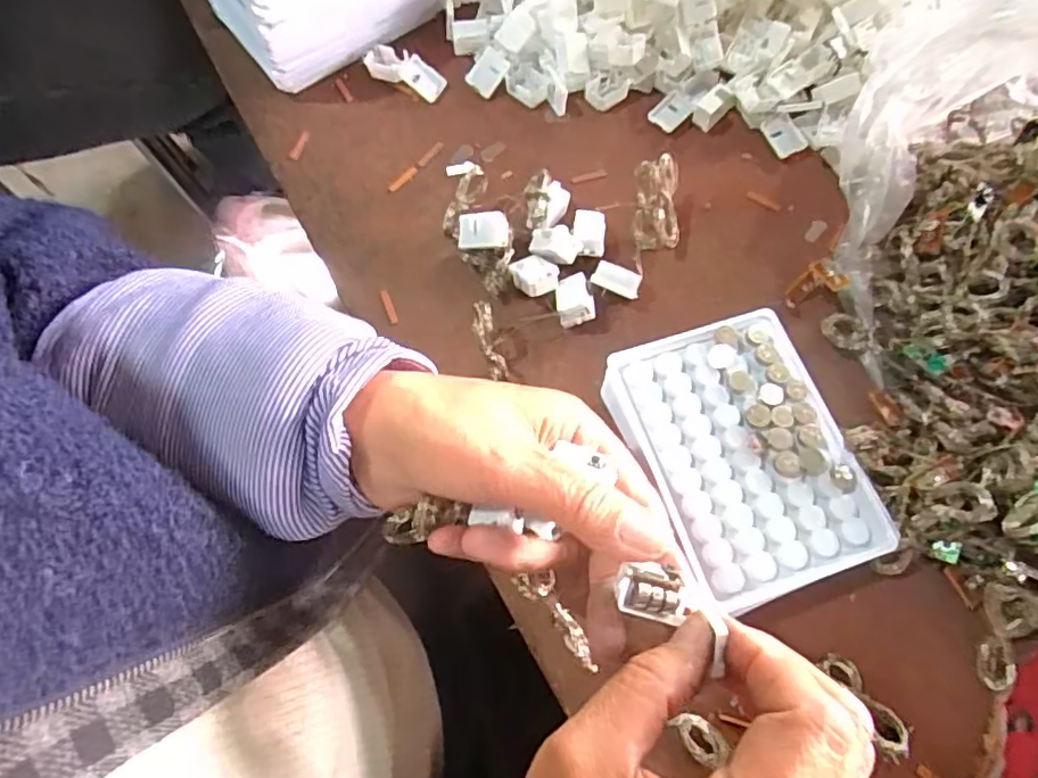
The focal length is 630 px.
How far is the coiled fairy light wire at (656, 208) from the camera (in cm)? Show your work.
Edges: (661, 154), (664, 248)
Actual size ≈ 5.5 cm
Apparent size = sqrt((664 - 661)^2 + (248 - 154)^2) = 94 px
Distance = focal length * actual size / apparent size = 630 * 5.5 / 94 = 36.9 cm
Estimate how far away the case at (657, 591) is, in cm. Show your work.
Edges: (616, 594), (689, 594)
Actual size ≈ 2.7 cm
Apparent size = 689 - 616 = 73 px
Distance = focal length * actual size / apparent size = 630 * 2.7 / 73 = 23.3 cm
